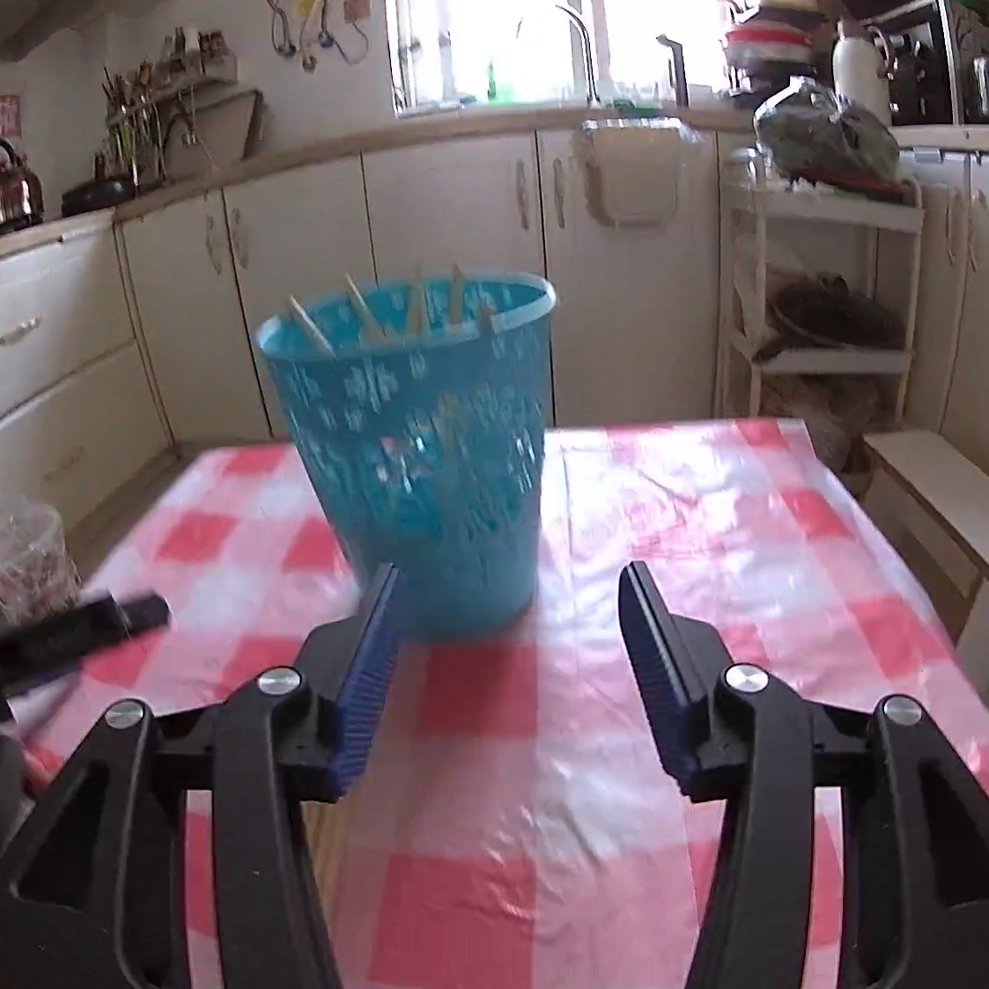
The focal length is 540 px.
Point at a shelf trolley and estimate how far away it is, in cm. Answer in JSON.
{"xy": [837, 361], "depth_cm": 83.8}
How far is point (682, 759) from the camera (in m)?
0.067
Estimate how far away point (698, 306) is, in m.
1.074
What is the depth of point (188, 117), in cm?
129.1
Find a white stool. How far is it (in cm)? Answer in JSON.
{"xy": [963, 525], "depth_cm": 50.3}
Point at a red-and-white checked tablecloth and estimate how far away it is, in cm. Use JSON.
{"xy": [585, 736], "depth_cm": 20.2}
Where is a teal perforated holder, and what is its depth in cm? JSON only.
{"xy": [426, 454], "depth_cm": 20.0}
